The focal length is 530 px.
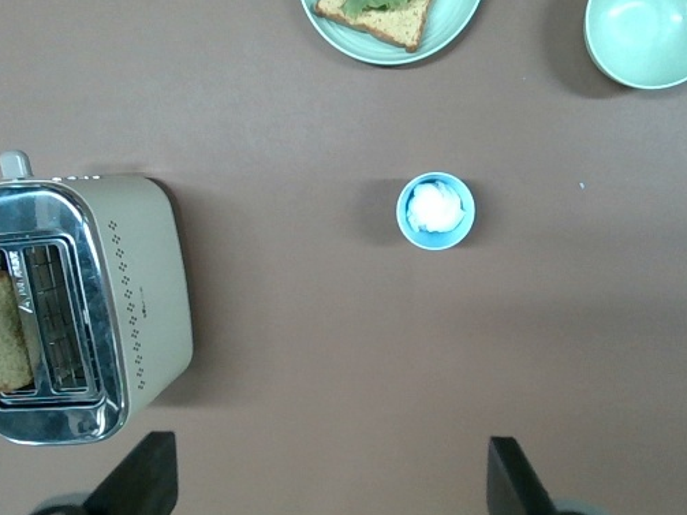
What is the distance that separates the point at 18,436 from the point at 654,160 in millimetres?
714

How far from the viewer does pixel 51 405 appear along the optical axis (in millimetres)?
511

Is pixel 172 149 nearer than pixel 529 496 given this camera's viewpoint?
No

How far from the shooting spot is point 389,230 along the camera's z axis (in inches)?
24.12

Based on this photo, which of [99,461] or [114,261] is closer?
[114,261]

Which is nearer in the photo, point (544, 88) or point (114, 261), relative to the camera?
point (114, 261)

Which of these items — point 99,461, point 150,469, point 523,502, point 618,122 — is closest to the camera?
point 523,502

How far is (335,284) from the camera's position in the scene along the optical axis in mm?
632

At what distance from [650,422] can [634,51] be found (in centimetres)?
42.5

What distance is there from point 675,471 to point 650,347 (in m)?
0.164

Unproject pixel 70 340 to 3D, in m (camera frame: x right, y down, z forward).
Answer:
(-0.258, 0.079, 0.508)

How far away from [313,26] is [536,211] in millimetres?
321

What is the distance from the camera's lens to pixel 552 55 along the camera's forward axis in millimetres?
558

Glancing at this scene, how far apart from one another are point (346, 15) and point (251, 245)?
27.5 cm

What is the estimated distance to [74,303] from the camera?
0.487m

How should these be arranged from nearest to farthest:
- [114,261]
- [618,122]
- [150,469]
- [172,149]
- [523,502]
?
[523,502]
[150,469]
[114,261]
[618,122]
[172,149]

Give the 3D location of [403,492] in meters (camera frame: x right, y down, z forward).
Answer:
(0.077, 0.301, 0.668)

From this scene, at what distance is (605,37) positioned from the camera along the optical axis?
0.535 meters

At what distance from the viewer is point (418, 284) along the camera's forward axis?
619 mm

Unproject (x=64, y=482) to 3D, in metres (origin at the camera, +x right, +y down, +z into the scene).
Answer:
(-0.379, 0.307, 0.727)

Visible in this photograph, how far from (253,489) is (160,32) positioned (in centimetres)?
57.3

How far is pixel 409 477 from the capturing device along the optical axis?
66.3 cm

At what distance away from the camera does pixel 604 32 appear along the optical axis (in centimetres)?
53.4
